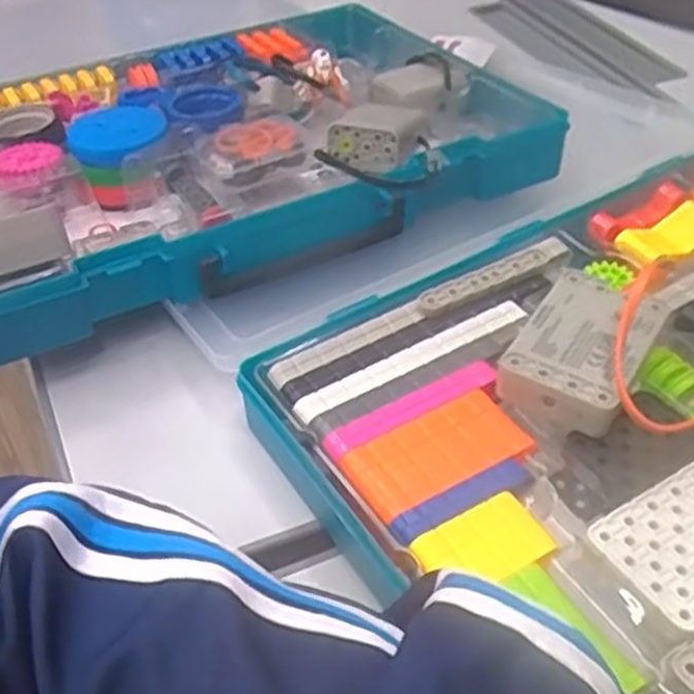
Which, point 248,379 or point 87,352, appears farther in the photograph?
point 87,352

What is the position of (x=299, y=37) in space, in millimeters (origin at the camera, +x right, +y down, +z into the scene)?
(-36, -227, 616)

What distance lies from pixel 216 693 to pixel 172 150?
336mm

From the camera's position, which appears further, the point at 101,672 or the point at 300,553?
the point at 300,553

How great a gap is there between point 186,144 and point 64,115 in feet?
0.306

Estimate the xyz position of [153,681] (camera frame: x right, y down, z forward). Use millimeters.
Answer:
(-57, 98, 236)

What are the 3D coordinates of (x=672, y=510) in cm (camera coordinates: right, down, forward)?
(12.5, 6.3, 32.4)

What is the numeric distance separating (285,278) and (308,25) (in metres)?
0.295

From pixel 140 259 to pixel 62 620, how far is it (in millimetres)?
199

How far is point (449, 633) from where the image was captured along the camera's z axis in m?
0.227

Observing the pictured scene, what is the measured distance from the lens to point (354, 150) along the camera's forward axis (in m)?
0.478

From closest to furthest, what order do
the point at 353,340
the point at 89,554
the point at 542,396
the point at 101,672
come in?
1. the point at 101,672
2. the point at 89,554
3. the point at 542,396
4. the point at 353,340

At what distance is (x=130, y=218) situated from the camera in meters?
0.493

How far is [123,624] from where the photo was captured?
0.248 meters

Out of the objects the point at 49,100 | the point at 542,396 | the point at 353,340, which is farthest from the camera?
the point at 49,100

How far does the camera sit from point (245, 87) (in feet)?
1.747

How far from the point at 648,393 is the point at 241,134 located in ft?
0.900

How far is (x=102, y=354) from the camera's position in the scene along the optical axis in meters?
0.433

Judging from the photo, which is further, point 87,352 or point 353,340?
point 87,352

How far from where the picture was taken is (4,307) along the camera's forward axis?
372 millimetres

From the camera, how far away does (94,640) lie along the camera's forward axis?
246mm

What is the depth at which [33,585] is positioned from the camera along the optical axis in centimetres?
25.1
